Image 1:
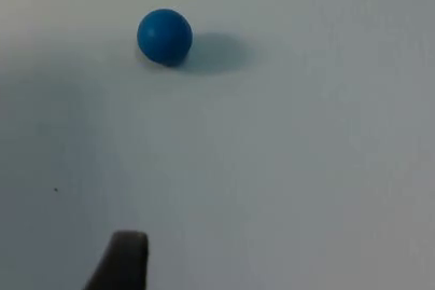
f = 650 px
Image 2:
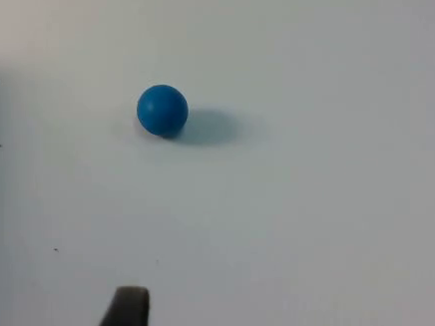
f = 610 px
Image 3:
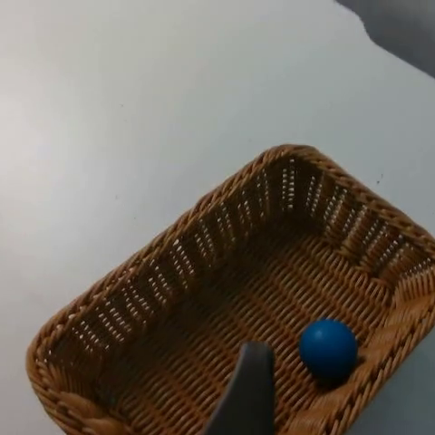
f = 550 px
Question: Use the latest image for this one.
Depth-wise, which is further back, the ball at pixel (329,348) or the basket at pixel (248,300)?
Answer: the basket

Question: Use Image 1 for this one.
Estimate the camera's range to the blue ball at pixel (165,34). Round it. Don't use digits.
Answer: fifty centimetres

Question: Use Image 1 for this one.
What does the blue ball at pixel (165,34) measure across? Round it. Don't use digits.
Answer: four centimetres

